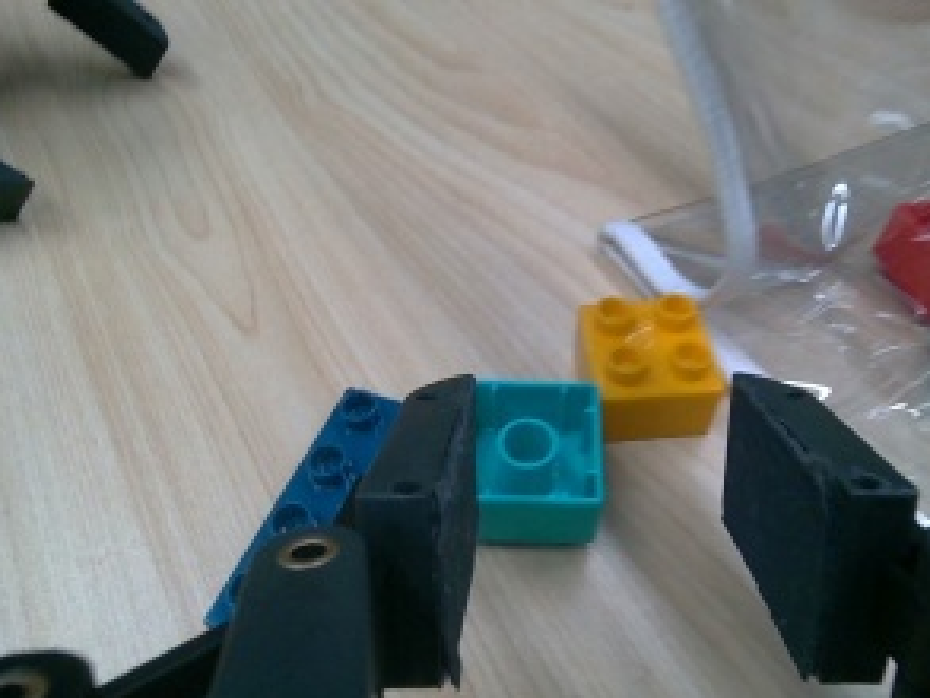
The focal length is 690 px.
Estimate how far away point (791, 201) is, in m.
0.232
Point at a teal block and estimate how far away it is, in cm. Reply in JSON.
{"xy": [541, 461], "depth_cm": 14.8}
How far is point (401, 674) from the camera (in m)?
0.075
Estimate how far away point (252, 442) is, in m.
0.174
